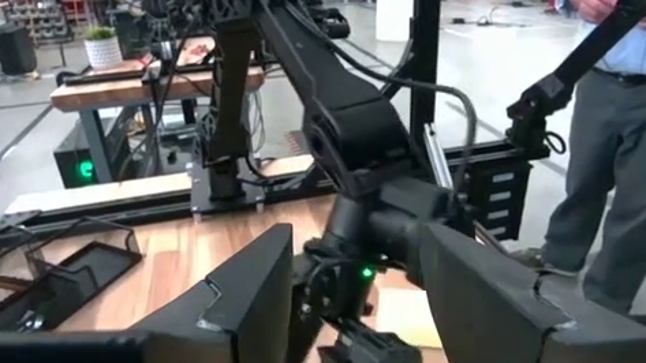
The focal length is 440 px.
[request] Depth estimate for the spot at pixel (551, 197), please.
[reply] 2.44 m.
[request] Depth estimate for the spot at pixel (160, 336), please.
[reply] 0.04 m.
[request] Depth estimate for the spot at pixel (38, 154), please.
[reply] 3.23 m.
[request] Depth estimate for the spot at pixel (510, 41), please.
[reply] 5.01 m.
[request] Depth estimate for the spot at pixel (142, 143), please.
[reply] 2.47 m.
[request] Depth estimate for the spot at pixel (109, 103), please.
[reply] 1.62 m.
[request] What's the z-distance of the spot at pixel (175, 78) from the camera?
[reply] 1.70 m.
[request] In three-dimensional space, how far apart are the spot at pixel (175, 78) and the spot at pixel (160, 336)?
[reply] 1.80 m.
